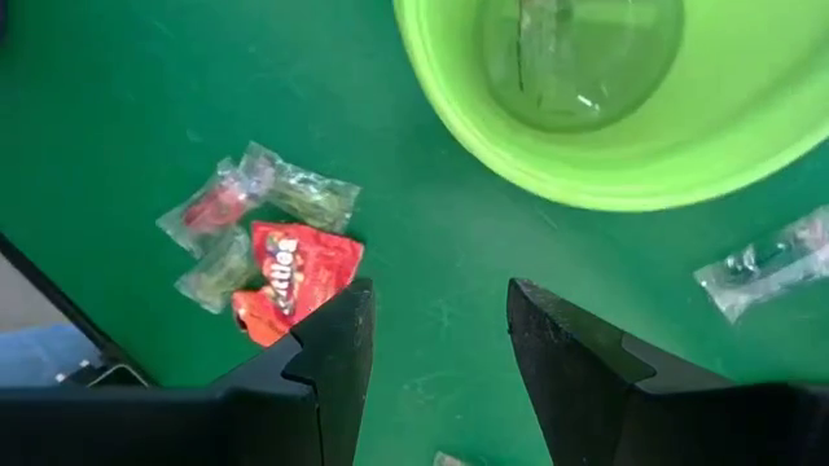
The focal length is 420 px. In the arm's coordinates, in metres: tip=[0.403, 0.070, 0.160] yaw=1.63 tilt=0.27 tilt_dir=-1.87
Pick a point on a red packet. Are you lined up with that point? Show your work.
Red packet: at (306, 258)
Going straight down, the gripper lands at: (495, 195)
Offset right in the picture ~ -0.118 m
Offset up in the picture ~ -0.044 m
Picture right, in the arm's axes = (cos(yaw), sin(yaw)) = (cos(1.63), sin(1.63)) = (-0.059, 0.998)
Picture up, in the arm's axes = (-sin(yaw), cos(yaw)) = (-0.998, -0.059)
Move = offset right * picture right + offset up * picture up = -0.118 * (-0.059, 0.998) + (-0.044) * (-0.998, -0.059) = (0.051, -0.115) m
Target = tip + move = (0.403, 0.070) + (0.051, -0.115) = (0.454, -0.045) m
Distance to move = sqrt(0.051**2 + (-0.115)**2) = 0.126 m
Lined up (within 0.02 m)? 0.126 >= 0.02, so no
